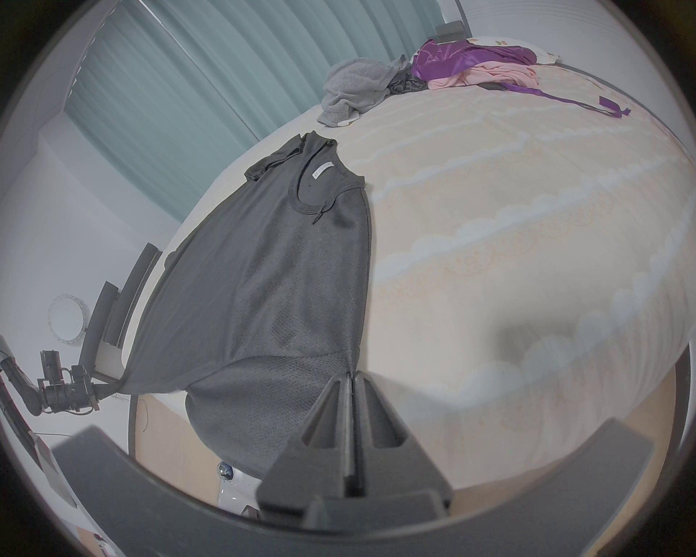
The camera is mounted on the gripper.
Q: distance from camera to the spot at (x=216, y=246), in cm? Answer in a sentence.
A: In camera coordinates, the spot at (x=216, y=246) has a depth of 25.4 centimetres.
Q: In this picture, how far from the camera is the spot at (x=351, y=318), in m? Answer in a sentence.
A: From where the picture was taken, the spot at (x=351, y=318) is about 0.099 metres away.
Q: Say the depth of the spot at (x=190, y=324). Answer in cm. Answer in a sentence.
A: The estimated depth of the spot at (x=190, y=324) from the camera is 18.2 centimetres.
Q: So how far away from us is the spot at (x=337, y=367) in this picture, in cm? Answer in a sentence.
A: In this image, the depth of the spot at (x=337, y=367) is roughly 8.8 centimetres.
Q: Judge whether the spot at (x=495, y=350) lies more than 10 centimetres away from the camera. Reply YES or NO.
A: NO
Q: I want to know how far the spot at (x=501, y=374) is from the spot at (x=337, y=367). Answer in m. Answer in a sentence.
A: Between the spot at (x=501, y=374) and the spot at (x=337, y=367), the distance is 0.076 metres.
